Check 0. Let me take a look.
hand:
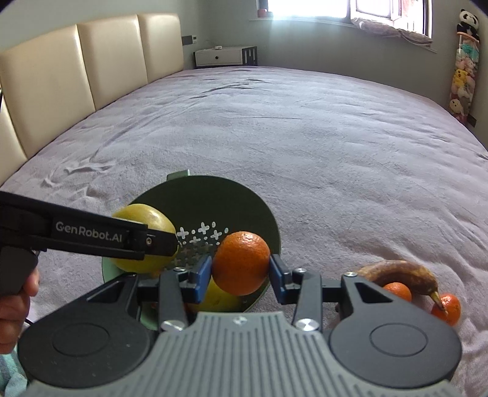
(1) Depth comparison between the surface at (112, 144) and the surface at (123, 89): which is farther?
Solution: surface at (123, 89)
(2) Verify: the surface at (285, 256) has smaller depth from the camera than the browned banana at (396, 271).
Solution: no
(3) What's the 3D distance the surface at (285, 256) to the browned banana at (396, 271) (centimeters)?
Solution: 15.1
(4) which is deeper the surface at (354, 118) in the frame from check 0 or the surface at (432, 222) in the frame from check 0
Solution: surface at (354, 118) in the frame from check 0
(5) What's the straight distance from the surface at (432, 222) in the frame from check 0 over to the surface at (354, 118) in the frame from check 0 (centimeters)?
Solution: 47.1
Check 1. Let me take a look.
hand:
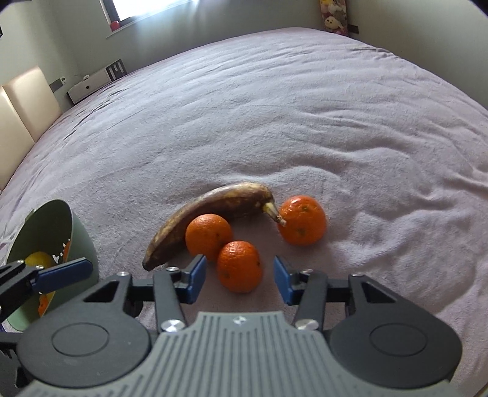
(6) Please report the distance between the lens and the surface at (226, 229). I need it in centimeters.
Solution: 21.7
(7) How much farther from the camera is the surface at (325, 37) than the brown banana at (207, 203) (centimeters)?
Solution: 59.0
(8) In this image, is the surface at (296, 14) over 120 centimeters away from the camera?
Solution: yes
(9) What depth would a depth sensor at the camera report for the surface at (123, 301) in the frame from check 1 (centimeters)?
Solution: 6.5
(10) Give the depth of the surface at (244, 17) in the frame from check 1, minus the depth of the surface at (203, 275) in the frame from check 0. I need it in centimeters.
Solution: 150.6
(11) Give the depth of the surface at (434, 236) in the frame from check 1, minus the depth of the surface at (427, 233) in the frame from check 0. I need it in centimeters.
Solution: -10.9
